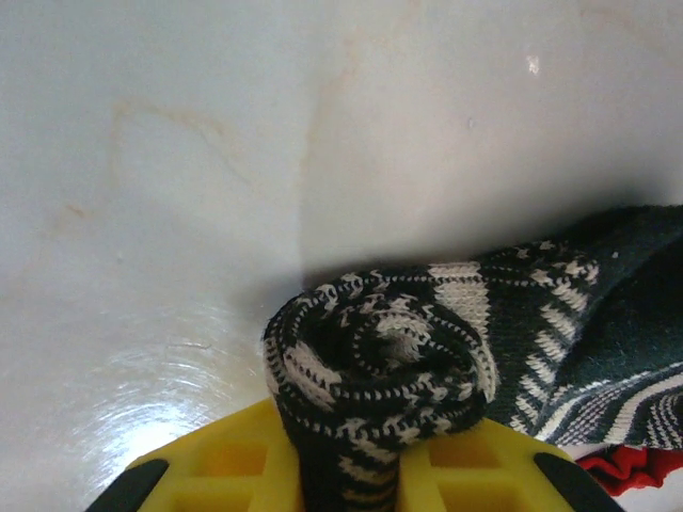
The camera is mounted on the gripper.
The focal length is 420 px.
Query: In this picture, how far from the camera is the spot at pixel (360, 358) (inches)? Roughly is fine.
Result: Around 3 in.
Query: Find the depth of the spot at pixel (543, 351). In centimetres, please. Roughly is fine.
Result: Around 8 cm.
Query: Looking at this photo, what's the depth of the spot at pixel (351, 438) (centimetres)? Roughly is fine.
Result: Around 6 cm.
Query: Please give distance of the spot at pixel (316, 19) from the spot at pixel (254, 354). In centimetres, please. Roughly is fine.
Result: Around 6 cm.
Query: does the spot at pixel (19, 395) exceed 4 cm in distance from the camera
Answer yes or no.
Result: Yes.
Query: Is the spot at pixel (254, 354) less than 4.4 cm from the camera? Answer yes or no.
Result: No.
